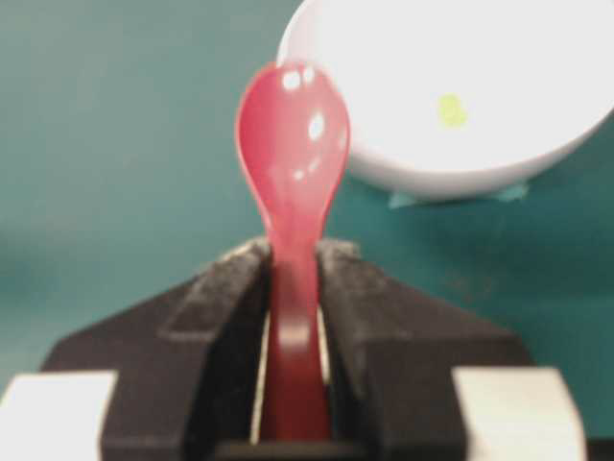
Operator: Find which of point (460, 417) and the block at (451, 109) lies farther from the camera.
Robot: The block at (451, 109)
